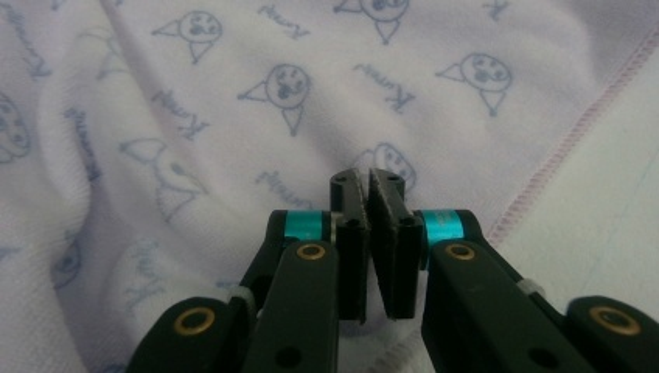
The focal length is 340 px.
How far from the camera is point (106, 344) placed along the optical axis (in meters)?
0.09

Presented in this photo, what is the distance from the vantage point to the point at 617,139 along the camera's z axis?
123 mm

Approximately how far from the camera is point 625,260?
10.6 centimetres

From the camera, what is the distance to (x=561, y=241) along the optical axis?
10.8 centimetres

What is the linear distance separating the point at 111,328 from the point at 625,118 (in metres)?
0.18

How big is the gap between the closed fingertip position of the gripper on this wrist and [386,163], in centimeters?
1.7

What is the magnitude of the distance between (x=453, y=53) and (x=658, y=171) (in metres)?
0.08

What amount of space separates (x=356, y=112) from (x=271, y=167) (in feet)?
0.12

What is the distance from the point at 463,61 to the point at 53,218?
153mm

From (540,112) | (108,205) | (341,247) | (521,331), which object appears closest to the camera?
(521,331)

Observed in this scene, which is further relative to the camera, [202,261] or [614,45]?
[614,45]

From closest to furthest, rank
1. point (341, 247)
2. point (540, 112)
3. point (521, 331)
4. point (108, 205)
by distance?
point (521, 331) → point (341, 247) → point (108, 205) → point (540, 112)

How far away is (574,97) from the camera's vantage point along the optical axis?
13.0 centimetres

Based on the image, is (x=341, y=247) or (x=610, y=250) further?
(x=610, y=250)

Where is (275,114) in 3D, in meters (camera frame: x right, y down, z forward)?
(-0.018, -0.024, 0.113)

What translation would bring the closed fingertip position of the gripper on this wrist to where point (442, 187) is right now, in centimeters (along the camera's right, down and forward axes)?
(2.9, -0.6, 0.0)

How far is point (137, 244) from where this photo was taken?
0.10 m

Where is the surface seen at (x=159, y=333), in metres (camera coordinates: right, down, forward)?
(-0.027, 0.023, 0.052)

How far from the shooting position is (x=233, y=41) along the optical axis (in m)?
0.13

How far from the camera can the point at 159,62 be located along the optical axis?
125mm

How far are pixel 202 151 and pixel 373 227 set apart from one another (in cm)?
6.1

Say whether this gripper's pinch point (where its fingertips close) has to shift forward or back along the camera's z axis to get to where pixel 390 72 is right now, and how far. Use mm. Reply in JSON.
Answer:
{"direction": "forward", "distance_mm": 23}

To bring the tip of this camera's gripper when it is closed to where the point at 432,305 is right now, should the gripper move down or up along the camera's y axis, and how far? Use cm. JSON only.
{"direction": "down", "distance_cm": 1.8}

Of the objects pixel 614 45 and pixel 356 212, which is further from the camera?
pixel 614 45

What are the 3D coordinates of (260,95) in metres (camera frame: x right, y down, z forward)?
(-0.024, -0.031, 0.116)

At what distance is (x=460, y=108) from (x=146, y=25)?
128 mm

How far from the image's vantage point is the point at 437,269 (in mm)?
66
